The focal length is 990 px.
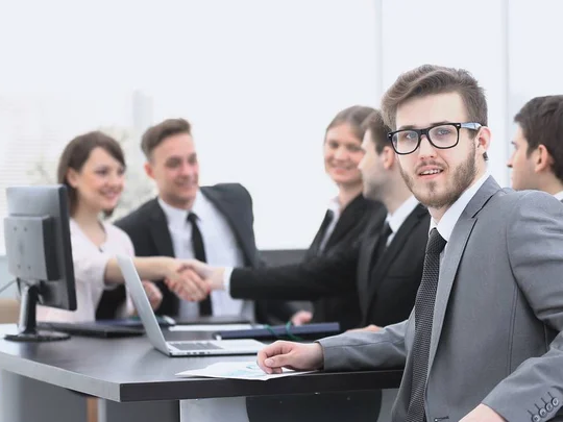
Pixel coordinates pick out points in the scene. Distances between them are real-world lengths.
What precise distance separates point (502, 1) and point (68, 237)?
4058 mm

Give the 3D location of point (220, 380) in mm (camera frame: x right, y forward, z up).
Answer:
(-144, 2330, -401)

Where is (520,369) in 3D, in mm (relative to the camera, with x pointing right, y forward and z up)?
(447, 1844, -296)

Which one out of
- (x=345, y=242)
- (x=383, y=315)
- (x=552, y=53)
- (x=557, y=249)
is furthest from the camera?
(x=552, y=53)

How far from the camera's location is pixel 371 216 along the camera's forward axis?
414 cm

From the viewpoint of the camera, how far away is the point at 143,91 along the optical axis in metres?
6.53

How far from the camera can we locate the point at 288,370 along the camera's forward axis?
8.01ft

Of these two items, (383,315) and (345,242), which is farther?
(345,242)

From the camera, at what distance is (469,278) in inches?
80.9

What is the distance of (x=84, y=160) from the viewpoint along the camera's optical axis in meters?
4.79

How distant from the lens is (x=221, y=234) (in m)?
4.92

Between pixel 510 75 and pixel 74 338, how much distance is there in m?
3.89

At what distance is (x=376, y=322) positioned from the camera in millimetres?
3441

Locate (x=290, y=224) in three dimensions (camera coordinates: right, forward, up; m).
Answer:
(0.06, 6.94, -0.10)

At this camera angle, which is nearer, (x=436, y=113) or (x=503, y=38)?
(x=436, y=113)

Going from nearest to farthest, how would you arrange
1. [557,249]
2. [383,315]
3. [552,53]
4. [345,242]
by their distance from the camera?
[557,249], [383,315], [345,242], [552,53]

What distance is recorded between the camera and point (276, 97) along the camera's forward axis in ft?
22.3

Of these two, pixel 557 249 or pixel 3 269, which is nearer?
pixel 557 249

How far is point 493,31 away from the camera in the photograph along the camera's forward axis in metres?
6.62

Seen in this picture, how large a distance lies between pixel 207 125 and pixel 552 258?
4932mm

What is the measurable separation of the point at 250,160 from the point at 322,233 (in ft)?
7.79

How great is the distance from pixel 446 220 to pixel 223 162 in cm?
465

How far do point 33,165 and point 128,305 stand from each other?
7.15ft
